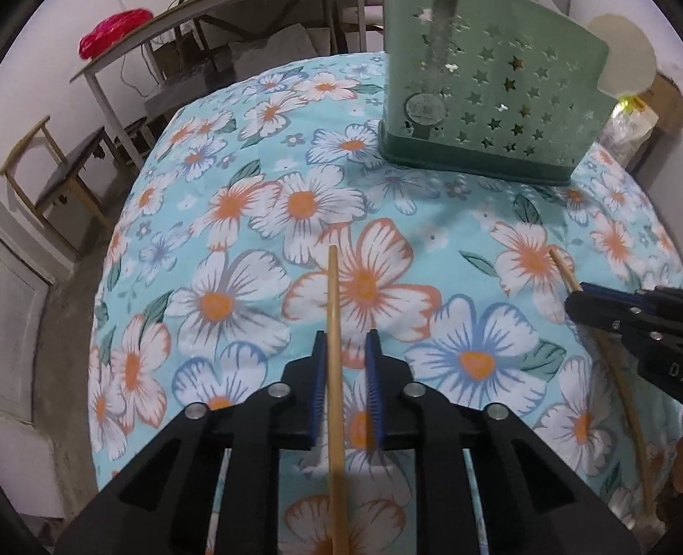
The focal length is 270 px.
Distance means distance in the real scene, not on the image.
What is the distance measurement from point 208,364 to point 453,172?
0.187m

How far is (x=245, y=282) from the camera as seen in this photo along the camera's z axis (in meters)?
0.132

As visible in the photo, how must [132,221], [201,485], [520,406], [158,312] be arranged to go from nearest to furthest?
[201,485] < [520,406] < [158,312] < [132,221]

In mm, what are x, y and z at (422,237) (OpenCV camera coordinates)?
(43, -21, 140)

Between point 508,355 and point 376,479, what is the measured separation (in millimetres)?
82

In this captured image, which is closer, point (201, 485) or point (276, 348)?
point (201, 485)

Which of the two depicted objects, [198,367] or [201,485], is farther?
[198,367]

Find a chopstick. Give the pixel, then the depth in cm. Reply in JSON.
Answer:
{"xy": [333, 328], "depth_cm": 12.0}

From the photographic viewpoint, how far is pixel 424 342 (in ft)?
0.379

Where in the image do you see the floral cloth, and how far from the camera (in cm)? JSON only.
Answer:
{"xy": [239, 212], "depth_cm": 15.8}

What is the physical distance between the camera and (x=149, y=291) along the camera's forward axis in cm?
14.0

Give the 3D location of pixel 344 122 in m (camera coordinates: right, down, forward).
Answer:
(0.002, -0.127, 0.199)

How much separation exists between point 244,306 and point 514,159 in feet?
0.664

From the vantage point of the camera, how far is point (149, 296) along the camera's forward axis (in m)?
0.136

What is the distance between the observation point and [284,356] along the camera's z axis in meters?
0.118

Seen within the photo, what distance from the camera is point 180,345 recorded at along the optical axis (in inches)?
4.62

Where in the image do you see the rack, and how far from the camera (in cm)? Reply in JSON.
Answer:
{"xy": [488, 88], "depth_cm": 11.2}

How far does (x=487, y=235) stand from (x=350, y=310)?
0.090 m

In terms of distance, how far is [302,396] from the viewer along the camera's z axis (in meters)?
0.081

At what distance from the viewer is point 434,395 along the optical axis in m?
0.075
